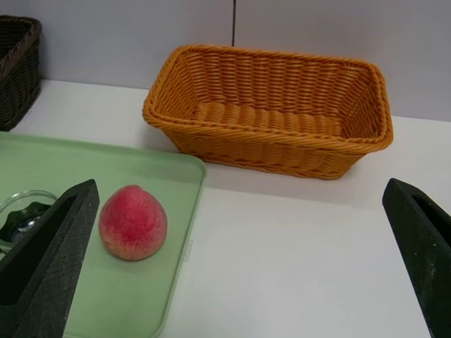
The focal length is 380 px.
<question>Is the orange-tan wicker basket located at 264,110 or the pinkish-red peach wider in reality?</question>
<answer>The orange-tan wicker basket</answer>
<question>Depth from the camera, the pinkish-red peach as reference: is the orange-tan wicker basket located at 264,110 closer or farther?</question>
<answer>Farther</answer>
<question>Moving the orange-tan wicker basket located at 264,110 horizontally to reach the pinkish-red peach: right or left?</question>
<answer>Left</answer>
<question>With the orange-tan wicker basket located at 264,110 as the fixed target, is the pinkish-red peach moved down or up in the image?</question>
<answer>Up</answer>
